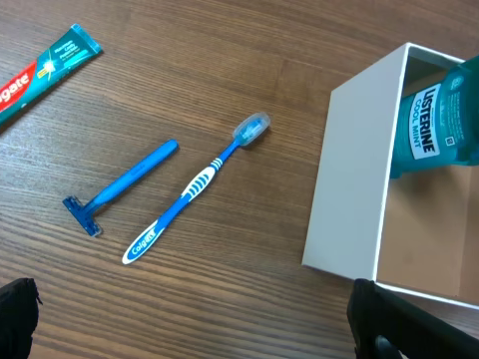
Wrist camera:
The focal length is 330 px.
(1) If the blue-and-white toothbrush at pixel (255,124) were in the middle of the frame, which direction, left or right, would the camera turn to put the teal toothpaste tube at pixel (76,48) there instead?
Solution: left
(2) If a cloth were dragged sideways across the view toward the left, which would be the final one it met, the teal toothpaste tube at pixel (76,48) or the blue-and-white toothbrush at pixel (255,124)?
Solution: the teal toothpaste tube
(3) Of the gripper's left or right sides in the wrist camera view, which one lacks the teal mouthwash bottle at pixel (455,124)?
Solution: left
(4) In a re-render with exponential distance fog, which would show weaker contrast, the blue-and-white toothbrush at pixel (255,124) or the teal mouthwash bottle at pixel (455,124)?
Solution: the blue-and-white toothbrush
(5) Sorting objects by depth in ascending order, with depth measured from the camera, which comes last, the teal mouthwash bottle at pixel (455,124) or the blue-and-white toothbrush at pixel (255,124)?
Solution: the blue-and-white toothbrush
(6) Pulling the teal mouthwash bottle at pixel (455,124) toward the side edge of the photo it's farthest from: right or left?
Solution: left
